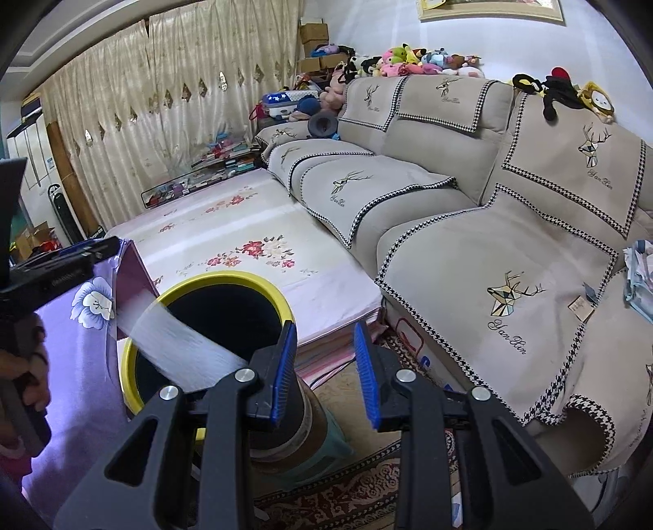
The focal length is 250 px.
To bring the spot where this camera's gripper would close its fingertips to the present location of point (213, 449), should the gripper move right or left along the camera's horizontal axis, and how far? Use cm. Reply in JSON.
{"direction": "left", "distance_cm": 2.9}

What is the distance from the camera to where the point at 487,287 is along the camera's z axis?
50.7 cm

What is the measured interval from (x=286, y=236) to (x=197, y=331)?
96.0 cm

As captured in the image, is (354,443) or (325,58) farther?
(325,58)

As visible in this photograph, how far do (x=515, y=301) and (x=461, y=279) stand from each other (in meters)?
0.152

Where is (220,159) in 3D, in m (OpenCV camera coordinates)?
(-1.020, -1.064, 2.174)

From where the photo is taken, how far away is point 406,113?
47.66 inches

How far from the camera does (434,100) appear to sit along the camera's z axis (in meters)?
0.989

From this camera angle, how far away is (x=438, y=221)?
0.724 meters

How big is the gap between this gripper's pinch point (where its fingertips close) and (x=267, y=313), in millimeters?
205

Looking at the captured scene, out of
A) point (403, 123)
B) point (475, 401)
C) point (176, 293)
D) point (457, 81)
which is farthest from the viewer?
point (403, 123)

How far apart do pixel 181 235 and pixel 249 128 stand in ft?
5.318

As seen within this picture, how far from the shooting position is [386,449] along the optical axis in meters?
0.633

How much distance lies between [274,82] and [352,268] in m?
2.391

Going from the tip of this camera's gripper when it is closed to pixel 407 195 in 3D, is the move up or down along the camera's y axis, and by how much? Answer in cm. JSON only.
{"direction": "up", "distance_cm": 30.1}

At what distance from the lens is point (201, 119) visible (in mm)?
2112

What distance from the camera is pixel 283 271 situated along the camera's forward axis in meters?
1.063

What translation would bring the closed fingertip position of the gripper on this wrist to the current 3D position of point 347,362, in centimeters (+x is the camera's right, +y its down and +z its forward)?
(8.5, 32.3, 76.4)

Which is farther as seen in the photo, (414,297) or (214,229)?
(214,229)

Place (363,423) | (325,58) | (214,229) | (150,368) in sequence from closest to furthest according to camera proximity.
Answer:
1. (150,368)
2. (363,423)
3. (214,229)
4. (325,58)

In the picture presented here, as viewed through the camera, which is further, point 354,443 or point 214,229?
point 214,229

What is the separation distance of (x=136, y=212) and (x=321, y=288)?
2.567 m

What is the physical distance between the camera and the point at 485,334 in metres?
0.453

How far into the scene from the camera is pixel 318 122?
5.881ft

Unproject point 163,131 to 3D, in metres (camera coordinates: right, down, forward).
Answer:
(-1.718, -1.446, 1.985)

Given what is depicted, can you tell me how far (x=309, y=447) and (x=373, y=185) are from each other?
0.892 m

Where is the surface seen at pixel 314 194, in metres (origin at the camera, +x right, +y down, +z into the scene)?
(-0.048, -0.346, 1.165)
